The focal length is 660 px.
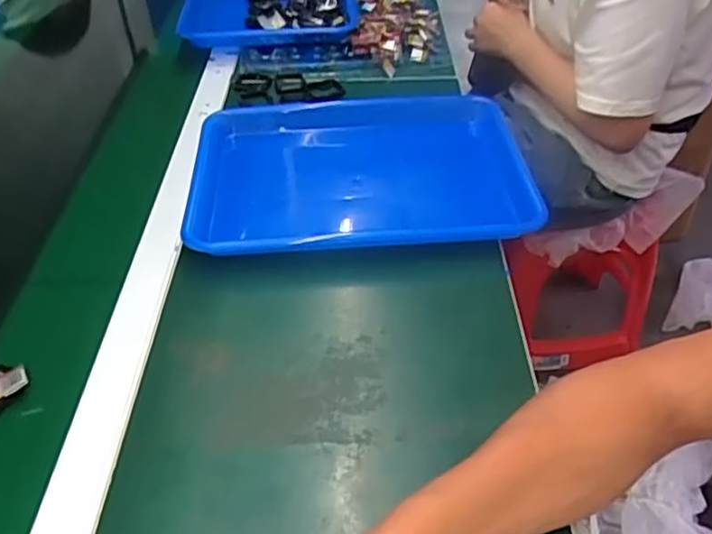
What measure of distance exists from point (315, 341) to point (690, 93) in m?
0.708

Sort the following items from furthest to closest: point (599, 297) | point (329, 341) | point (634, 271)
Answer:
point (599, 297), point (634, 271), point (329, 341)

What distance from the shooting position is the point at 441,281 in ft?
1.906

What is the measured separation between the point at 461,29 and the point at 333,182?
39.76 inches

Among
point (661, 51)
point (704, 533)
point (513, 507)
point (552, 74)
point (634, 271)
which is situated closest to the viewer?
point (513, 507)

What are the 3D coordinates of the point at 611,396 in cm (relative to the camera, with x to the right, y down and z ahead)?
(15.6, 7.9, 41.0)

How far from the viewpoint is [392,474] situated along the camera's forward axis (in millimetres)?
443

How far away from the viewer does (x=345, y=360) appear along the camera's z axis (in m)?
0.513

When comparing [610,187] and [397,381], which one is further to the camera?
[610,187]

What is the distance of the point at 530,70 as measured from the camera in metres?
1.051

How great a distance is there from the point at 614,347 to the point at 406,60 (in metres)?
0.718

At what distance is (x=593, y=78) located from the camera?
2.802 ft

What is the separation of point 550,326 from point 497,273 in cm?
101.3

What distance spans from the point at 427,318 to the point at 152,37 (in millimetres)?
1723

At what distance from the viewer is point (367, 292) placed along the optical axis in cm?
57.6

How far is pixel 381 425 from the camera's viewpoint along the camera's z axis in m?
0.468

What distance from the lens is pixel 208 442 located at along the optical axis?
0.458 m

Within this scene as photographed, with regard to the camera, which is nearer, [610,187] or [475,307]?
[475,307]

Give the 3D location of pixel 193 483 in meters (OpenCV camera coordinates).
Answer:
(-0.107, 0.143, 0.435)

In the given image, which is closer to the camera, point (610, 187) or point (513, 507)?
point (513, 507)

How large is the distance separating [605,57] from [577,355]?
62.2 centimetres

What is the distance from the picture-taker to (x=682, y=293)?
4.840 ft

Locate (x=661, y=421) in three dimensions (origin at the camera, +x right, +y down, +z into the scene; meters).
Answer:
(0.185, 0.094, 0.406)
